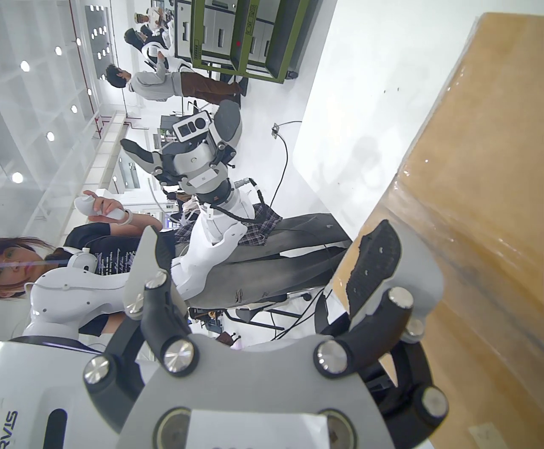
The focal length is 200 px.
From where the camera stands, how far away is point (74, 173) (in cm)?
449.1

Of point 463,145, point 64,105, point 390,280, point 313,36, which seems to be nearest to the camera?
point 390,280

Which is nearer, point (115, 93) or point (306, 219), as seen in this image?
point (306, 219)

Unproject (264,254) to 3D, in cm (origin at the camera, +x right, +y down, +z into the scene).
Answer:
(-0.4, 15.0, 82.8)

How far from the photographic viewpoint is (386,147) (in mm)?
305

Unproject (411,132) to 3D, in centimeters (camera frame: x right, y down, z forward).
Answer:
(20.1, -11.7, 26.6)

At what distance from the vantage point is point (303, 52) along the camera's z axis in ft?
4.83

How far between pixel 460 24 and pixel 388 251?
31.2cm

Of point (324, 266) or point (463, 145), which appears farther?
point (324, 266)

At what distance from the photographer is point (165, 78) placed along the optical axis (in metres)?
2.23

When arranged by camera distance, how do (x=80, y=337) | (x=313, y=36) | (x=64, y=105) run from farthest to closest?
(x=64, y=105), (x=313, y=36), (x=80, y=337)

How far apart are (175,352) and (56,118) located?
6.45 meters

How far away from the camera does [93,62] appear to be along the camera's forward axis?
178.92 inches

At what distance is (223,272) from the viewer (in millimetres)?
762

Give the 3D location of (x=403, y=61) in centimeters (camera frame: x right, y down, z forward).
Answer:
(19.5, -21.8, 26.2)

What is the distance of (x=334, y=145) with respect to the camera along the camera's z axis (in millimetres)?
413

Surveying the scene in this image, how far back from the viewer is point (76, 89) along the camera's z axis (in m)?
4.58

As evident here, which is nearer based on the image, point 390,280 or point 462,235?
point 390,280

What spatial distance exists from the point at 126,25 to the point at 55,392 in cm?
652.5

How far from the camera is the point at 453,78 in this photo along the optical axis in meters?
0.10

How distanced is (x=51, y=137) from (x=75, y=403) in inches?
235.34

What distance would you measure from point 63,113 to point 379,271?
665.4cm

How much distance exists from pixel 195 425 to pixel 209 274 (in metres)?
0.75
